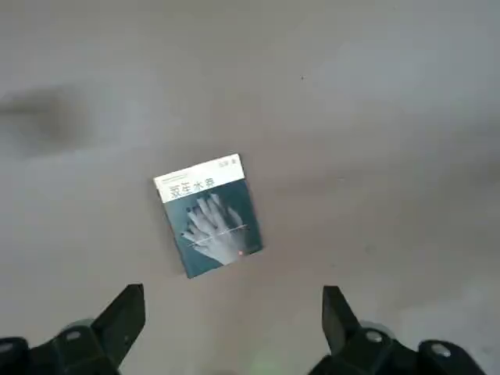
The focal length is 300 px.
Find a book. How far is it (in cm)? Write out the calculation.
Position in the image: (205, 198)
Endpoints: (195, 165), (228, 263)
Size in the image = √((228 − 195)² + (263 − 165)²) = 103 px
True size ≈ 20.8 cm
Depth = focal length × true size ÷ size in the image = 300 × 20.8 ÷ 103 = 60.6 cm
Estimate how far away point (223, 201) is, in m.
0.598
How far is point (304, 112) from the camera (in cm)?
59.8
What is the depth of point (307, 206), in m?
0.641
